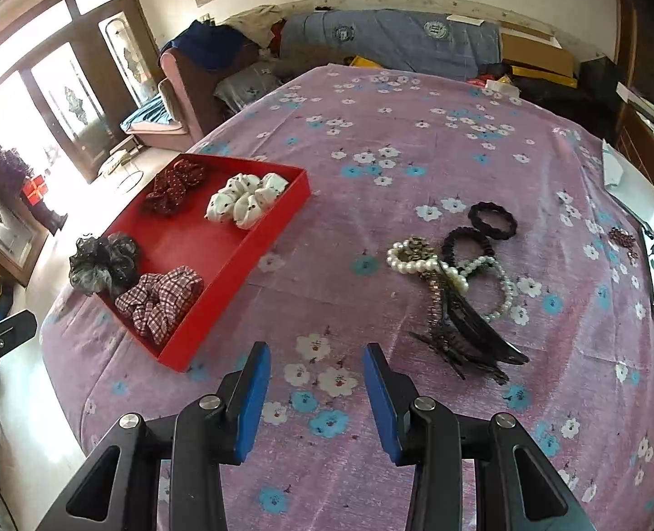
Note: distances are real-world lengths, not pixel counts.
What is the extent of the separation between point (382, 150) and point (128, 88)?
372.0cm

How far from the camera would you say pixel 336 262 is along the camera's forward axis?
0.840 feet

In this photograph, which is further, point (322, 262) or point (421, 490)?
point (322, 262)

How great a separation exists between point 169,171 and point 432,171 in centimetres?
34.8

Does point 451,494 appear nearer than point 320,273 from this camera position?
Yes

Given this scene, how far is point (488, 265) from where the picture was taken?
0.733 feet

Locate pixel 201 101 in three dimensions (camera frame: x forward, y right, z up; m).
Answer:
(1.468, -0.806, 1.092)

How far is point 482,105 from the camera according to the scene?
41.9cm

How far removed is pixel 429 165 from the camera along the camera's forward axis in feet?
1.054

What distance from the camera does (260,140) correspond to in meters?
0.410

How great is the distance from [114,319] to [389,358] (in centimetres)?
29.8

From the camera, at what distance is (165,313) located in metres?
0.209

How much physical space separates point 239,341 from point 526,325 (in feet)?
0.822

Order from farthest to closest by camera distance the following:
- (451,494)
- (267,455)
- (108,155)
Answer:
(108,155)
(267,455)
(451,494)

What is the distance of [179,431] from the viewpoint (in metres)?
0.057

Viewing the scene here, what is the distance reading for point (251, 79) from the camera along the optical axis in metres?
1.439

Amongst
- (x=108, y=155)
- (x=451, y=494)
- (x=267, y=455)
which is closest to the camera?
(x=451, y=494)

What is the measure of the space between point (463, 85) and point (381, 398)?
2.131 feet

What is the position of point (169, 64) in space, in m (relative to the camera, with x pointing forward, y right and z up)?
(1.181, -0.946, 1.266)

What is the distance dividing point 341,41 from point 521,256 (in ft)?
5.690

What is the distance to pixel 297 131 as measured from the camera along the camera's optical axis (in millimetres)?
408

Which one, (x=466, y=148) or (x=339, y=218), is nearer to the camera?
(x=339, y=218)

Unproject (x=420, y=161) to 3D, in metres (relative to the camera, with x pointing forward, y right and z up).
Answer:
(0.328, 0.121, 0.135)
